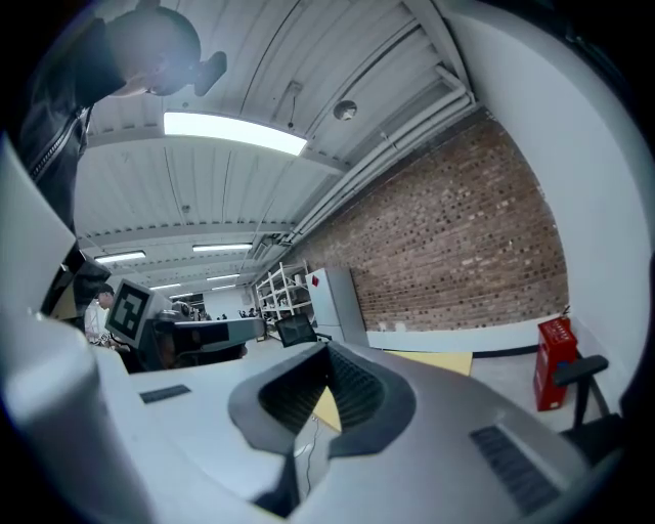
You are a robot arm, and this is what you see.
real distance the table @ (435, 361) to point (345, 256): 208cm
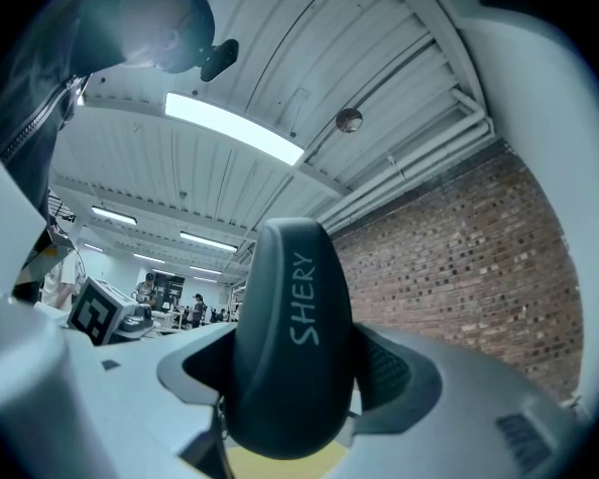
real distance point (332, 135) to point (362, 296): 175cm
